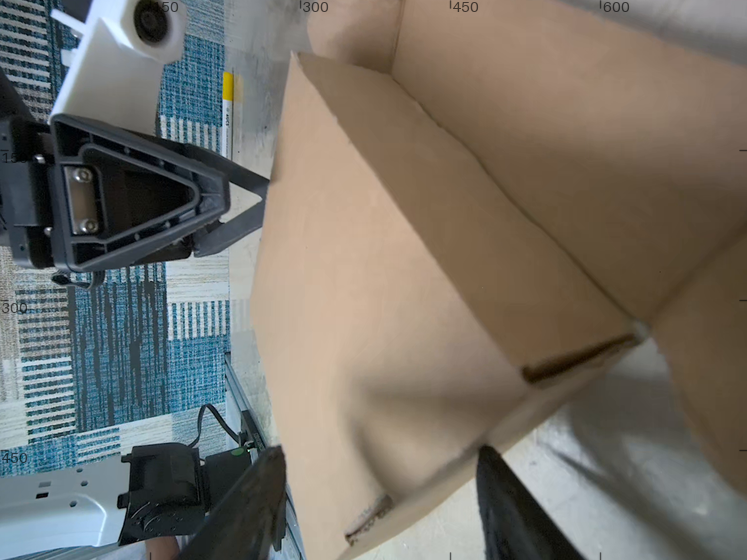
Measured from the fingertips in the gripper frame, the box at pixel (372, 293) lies 0.001m to the left, 0.041m up and 0.022m forward.
